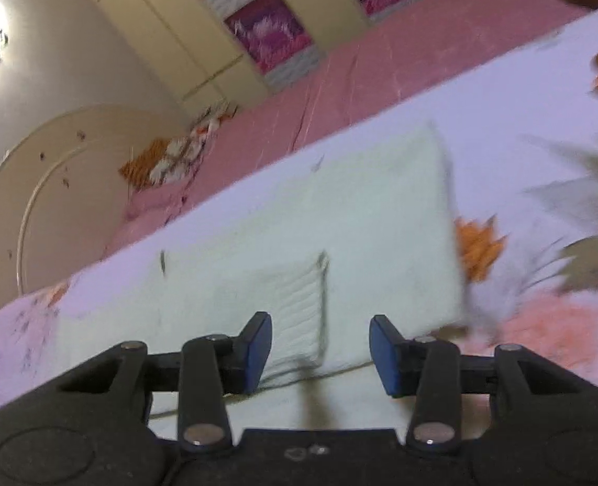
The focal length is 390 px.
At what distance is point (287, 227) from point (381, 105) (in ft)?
2.691

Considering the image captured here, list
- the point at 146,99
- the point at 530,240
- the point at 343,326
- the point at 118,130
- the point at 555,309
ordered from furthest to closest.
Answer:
the point at 146,99 → the point at 118,130 → the point at 343,326 → the point at 530,240 → the point at 555,309

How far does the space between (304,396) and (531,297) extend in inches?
4.76

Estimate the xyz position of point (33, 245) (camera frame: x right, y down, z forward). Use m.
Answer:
(-1.032, 0.017, 1.270)

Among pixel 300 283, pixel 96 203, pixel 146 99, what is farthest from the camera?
pixel 146 99

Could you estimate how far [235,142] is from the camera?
1.715m

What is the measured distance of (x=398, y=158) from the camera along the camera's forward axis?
10.77 inches

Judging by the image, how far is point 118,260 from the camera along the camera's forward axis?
0.497 m

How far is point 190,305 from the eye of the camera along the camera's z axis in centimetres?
31.3

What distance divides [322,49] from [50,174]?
1714mm

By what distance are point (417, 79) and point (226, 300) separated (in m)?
0.924

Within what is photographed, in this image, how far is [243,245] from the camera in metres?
0.324

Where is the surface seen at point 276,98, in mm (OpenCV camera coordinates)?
(-118, -710, 1837)

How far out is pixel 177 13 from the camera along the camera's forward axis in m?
2.103

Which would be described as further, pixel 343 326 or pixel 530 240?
pixel 343 326

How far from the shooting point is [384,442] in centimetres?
5.6

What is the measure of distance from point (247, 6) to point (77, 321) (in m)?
2.236

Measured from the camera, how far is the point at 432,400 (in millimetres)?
67

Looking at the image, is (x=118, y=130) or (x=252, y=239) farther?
(x=118, y=130)

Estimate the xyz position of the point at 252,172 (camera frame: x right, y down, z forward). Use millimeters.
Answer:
(-164, -248, 1356)

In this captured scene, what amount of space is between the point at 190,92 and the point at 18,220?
158.2 cm

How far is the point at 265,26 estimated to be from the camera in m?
2.156

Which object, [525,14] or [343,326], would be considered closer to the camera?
[343,326]
